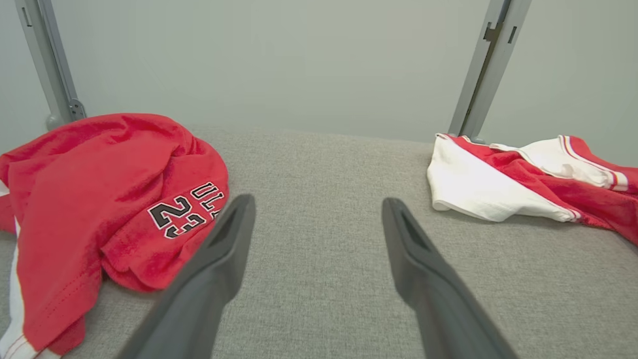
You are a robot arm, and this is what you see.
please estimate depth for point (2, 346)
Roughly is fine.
15 cm
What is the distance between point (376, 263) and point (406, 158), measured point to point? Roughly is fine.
19 cm
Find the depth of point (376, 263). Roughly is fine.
24 cm
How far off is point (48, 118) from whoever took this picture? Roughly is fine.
66 cm
